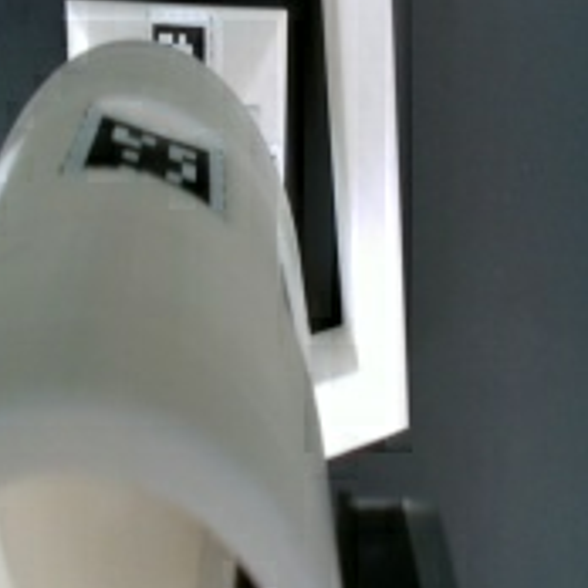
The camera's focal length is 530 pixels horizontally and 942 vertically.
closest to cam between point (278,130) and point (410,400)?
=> Point (278,130)
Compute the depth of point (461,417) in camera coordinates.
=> 27.4 centimetres
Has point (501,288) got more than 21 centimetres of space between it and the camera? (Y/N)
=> Y
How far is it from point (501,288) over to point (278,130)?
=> 12.4 centimetres
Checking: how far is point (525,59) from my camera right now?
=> 24.6 centimetres
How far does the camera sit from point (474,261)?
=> 26.0 centimetres
